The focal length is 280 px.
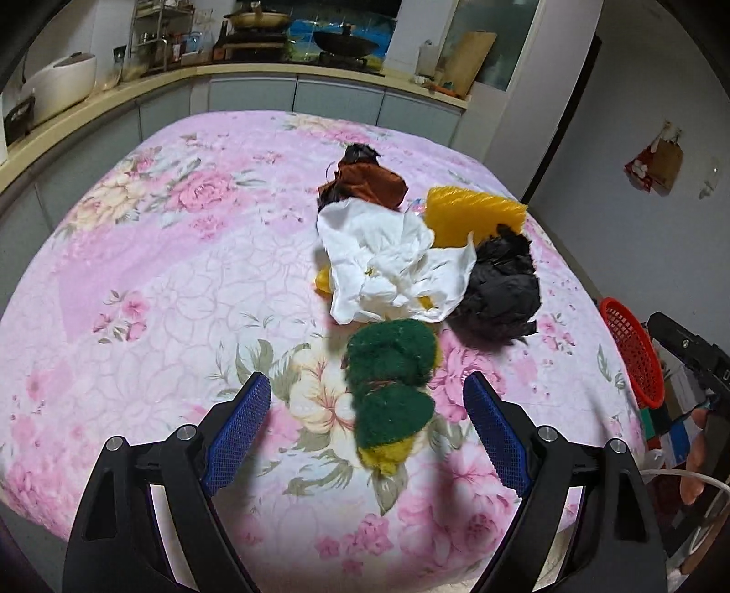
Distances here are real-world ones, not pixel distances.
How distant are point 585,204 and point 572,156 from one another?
1.448 feet

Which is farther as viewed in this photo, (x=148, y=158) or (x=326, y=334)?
(x=148, y=158)

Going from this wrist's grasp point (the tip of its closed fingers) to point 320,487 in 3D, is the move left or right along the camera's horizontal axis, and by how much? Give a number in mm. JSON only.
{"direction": "left", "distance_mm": 20}

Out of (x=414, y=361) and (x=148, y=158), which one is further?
(x=148, y=158)

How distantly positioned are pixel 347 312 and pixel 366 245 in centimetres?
4.8

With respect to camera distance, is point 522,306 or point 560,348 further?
point 560,348

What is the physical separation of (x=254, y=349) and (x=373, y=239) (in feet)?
0.314

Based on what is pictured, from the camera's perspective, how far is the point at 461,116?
102.8 centimetres

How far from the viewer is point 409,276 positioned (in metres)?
0.149

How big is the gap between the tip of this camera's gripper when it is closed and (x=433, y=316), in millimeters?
53

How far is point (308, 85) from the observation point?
33.17 inches

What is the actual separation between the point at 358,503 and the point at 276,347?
0.093 m

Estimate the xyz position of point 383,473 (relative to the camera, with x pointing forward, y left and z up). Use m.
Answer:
(0.108, -0.008, -0.075)

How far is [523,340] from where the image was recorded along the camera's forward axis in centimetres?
19.9

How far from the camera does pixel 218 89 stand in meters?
0.752

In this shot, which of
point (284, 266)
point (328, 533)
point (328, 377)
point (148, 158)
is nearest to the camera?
point (328, 533)

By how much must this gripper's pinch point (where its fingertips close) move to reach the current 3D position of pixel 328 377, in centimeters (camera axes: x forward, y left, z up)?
(1.7, 1.9, -0.5)

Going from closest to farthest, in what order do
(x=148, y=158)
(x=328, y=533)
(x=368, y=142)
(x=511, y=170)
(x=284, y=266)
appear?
(x=328, y=533)
(x=284, y=266)
(x=148, y=158)
(x=368, y=142)
(x=511, y=170)

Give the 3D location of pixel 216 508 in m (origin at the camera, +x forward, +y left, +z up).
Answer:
(0.088, 0.066, -0.092)

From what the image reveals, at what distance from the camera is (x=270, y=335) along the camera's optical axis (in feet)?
0.505

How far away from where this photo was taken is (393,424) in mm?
111

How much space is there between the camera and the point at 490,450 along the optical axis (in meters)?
0.083

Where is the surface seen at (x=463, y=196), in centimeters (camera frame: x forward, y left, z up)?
(18.2, -7.0, 7.6)

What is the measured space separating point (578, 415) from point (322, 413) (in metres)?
0.194

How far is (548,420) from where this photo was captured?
153 mm

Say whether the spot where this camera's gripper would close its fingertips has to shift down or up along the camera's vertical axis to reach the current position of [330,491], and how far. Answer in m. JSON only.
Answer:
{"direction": "down", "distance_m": 0.052}

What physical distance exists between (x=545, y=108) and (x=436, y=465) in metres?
1.290
